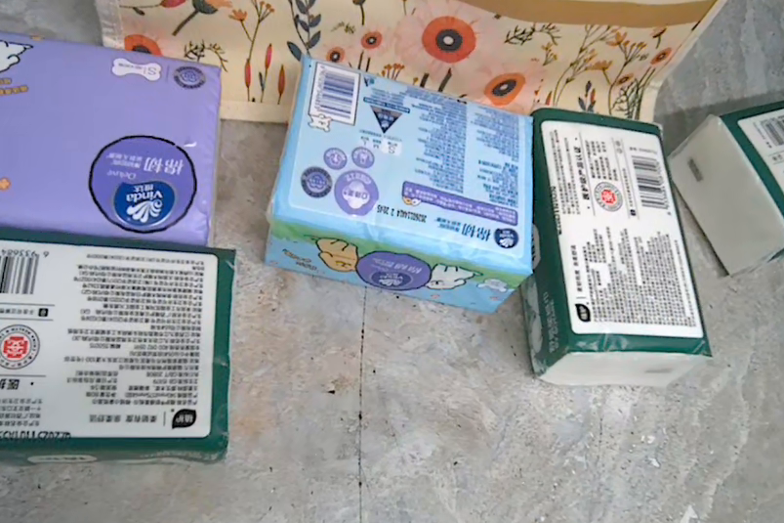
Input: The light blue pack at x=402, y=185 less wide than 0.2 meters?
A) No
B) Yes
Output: B
